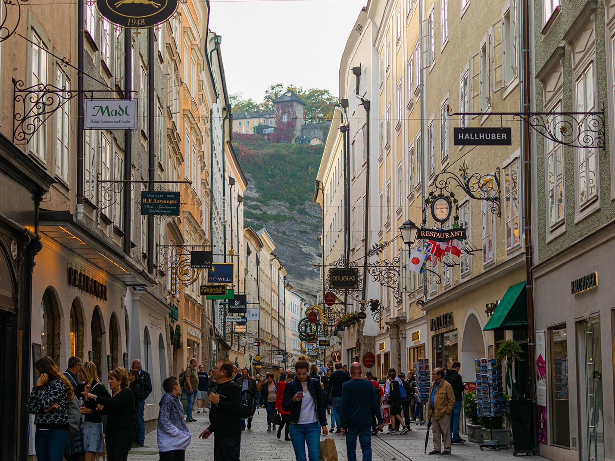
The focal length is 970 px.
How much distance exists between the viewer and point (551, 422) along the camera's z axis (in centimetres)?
1816

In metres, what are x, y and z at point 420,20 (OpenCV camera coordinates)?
(4.17, -7.71, 35.93)

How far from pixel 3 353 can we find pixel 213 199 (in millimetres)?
41491

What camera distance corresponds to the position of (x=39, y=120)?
50.2ft

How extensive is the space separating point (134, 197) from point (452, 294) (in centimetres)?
955

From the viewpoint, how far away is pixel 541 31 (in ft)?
62.3

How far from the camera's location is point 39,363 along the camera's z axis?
11.2 m

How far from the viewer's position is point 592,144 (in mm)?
15048

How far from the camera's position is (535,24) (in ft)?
64.0

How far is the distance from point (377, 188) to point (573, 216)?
33.2 m

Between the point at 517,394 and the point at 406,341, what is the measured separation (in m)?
20.9

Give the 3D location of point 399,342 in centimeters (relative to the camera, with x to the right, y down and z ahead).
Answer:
(400, 487, 4214)

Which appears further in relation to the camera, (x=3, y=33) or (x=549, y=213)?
(x=549, y=213)

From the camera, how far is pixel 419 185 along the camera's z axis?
35052 mm

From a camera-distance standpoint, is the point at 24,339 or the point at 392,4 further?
the point at 392,4

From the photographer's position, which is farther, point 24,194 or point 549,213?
point 549,213

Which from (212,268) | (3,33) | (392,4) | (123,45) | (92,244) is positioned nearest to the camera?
(3,33)

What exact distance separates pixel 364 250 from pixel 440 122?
22.3m

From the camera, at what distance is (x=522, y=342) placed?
20.3 m

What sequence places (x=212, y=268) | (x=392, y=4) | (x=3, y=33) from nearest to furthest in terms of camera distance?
1. (x=3, y=33)
2. (x=212, y=268)
3. (x=392, y=4)

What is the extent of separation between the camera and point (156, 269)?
1208 inches

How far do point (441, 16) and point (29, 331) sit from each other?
2079cm

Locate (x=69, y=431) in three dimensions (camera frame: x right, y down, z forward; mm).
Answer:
(-2779, 2349, 11233)
